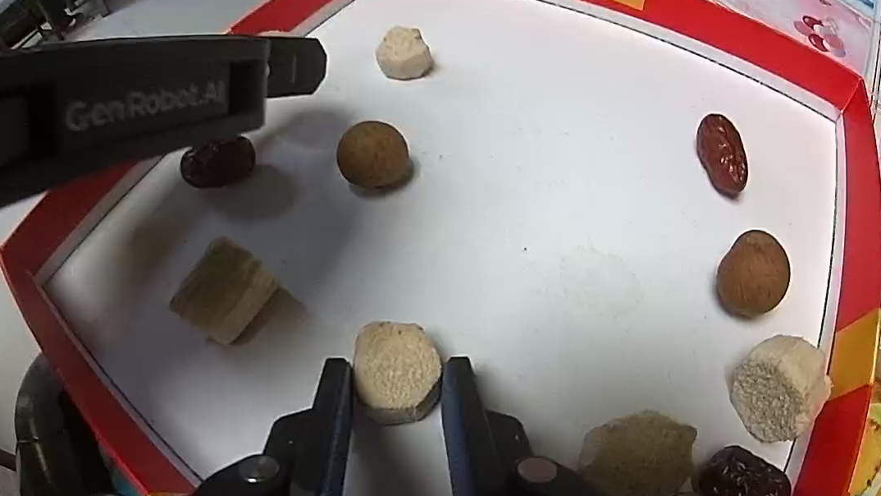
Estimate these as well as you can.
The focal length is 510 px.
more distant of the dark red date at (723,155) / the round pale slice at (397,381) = dark red date
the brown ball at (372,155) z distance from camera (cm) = 15.6
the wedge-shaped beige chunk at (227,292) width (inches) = 0.9
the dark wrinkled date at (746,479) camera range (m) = 0.088
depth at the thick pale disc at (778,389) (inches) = 3.8
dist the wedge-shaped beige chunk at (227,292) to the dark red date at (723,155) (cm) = 16.5
